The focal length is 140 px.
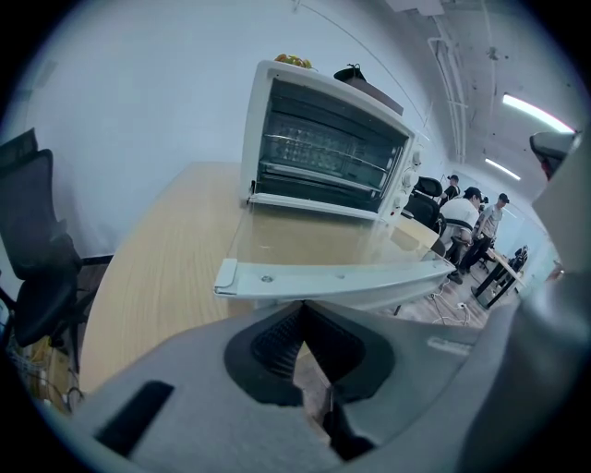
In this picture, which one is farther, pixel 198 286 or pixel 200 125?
pixel 200 125

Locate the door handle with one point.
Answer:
(342, 280)

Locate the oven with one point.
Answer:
(328,152)

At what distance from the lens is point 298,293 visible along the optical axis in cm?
9.6

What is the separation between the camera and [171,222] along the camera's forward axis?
18.6 centimetres

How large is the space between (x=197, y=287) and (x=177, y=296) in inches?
0.83

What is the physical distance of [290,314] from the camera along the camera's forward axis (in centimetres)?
8.1

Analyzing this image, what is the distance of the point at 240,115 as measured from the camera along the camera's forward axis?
67.6cm

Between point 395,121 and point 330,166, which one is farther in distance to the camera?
point 330,166

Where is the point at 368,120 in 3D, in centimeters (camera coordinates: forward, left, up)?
(23.6, -15.1, 24.9)

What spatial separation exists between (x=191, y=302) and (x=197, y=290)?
0.014m

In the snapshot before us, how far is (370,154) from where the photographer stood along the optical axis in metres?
0.362

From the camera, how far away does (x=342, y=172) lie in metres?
0.489

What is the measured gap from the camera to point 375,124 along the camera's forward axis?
0.791 ft

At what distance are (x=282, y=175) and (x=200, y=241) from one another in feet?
0.652

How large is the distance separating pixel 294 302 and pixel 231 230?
0.549 ft

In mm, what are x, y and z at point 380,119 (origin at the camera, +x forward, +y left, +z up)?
(215, -168, 238)

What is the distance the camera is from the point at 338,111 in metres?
0.232

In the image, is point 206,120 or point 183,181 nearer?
point 183,181
